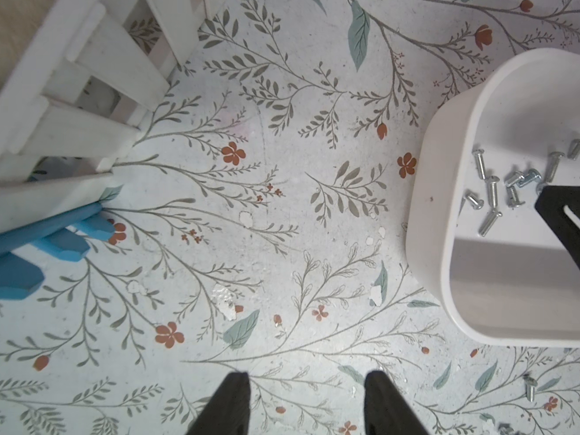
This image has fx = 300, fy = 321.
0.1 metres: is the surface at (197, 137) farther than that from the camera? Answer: yes
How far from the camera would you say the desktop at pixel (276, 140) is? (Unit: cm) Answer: Estimated at 20.4 centimetres.
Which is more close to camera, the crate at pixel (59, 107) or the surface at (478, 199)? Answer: That would be the crate at pixel (59, 107).
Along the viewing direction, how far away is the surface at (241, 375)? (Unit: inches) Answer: 3.7 inches, roughly.
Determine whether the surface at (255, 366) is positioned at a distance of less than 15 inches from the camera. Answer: yes
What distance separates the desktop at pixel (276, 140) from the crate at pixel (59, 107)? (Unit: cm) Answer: Around 12.0 centimetres, point to point.
